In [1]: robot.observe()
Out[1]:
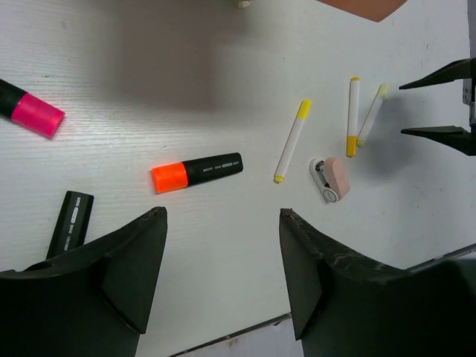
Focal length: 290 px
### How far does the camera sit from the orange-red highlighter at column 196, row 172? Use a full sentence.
The orange-red highlighter at column 196, row 172 is at a depth of 12.4 in.

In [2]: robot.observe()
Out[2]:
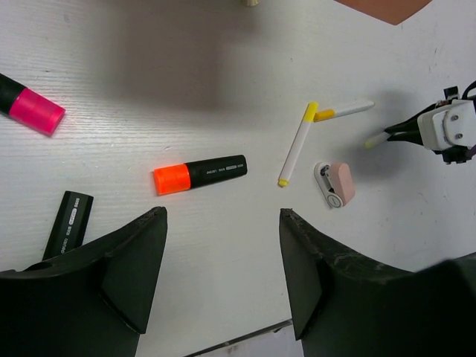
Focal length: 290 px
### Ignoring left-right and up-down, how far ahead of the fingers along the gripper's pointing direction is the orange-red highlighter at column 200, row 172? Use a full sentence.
Only counting the approach direction, the orange-red highlighter at column 200, row 172 is forward of the fingertip plane by 4.7 in.

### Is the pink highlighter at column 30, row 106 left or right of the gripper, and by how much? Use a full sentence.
The side-to-side move that centers the gripper on the pink highlighter at column 30, row 106 is 6.3 in to the left.

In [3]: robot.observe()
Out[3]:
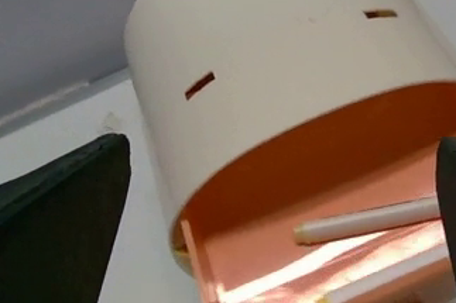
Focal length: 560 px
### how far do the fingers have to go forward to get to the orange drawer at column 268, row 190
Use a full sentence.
Measured along the approach axis, the fingertips are short of the orange drawer at column 268, row 190 by 3.2 in.

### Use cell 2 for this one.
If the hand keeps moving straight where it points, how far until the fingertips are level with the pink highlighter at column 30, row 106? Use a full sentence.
The forward distance from the fingertips along the gripper's axis to the pink highlighter at column 30, row 106 is 4.5 in.

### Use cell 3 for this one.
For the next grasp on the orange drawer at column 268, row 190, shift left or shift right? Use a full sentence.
Relative to the end effector, the orange drawer at column 268, row 190 falls on the left.

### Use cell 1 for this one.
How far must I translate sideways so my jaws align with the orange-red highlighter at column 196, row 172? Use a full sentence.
Seen from the wrist camera, the orange-red highlighter at column 196, row 172 is offset from the fingertips by 1.3 in to the left.

